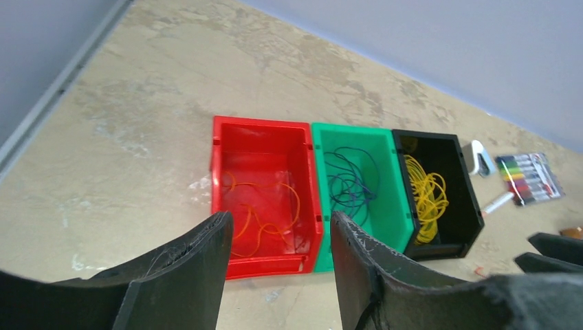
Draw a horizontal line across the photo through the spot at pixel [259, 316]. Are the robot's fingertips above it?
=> Yes.
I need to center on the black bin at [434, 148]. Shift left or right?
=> In the photo, the black bin at [434, 148] is found to the right of the gripper.
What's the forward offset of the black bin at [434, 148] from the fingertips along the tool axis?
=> Measured along the approach axis, the fingertips are short of the black bin at [434, 148] by 25.9 centimetres.
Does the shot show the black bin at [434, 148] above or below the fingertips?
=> The black bin at [434, 148] appears above the fingertips in the shot.
